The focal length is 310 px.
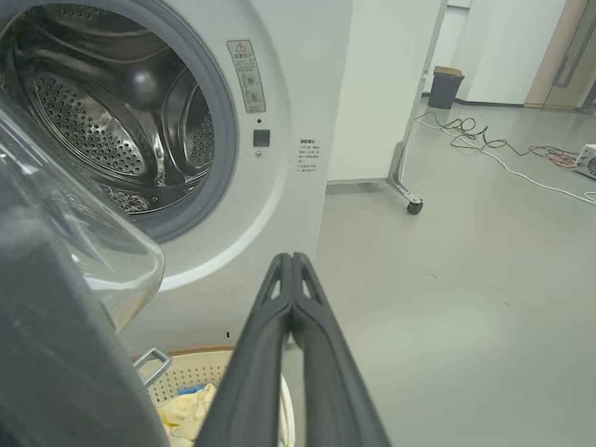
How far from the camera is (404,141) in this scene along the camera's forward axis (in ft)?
3.94

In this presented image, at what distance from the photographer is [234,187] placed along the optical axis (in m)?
0.42

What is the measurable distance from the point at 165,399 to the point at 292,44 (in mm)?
559

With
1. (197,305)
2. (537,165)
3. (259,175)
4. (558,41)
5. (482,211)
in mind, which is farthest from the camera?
(558,41)

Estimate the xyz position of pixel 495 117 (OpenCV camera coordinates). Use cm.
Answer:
(169.8, -91.3, 262.9)

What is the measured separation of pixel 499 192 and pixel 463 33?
241.9cm

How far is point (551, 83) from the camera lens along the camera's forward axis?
2.95m

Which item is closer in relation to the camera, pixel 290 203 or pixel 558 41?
pixel 290 203

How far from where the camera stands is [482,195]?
53.85 inches

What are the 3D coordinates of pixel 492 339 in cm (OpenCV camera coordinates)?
(46.0, 27.5, 73.5)

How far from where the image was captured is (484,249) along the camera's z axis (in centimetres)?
103.1

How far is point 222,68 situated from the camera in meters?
0.33

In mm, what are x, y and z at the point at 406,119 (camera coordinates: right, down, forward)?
(406, -390, 1150)

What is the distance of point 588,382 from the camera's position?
0.65 meters

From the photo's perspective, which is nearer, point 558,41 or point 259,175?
point 259,175

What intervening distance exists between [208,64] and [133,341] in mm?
459

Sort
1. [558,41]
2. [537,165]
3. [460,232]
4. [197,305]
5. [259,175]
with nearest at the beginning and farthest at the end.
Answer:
[259,175], [197,305], [460,232], [537,165], [558,41]

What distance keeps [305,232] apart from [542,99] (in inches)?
148.26

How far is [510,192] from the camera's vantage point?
142.3 centimetres

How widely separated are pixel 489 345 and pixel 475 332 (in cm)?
4.0

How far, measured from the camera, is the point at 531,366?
2.232ft

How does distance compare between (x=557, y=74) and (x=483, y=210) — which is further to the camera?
(x=557, y=74)

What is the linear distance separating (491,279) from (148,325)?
0.91m
